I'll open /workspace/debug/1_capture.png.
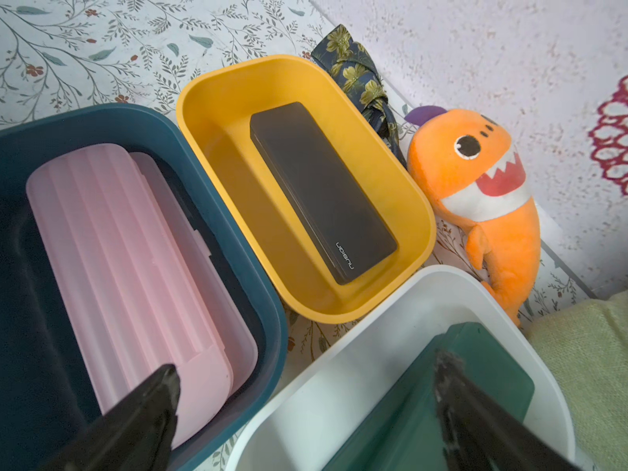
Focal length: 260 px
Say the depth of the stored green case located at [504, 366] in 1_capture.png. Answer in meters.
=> About 0.224 m
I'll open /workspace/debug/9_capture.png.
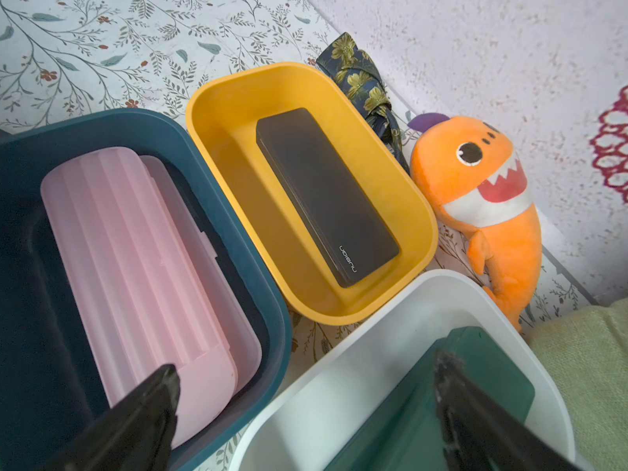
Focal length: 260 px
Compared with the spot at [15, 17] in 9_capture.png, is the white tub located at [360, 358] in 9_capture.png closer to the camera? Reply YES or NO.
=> YES
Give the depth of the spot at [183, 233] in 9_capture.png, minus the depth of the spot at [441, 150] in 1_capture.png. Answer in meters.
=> -0.045 m
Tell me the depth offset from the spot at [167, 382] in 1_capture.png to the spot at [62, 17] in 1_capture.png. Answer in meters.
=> About 0.216 m
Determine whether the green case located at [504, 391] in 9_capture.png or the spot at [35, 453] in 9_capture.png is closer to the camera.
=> The spot at [35, 453] in 9_capture.png
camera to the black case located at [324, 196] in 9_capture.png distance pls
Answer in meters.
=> About 0.277 m
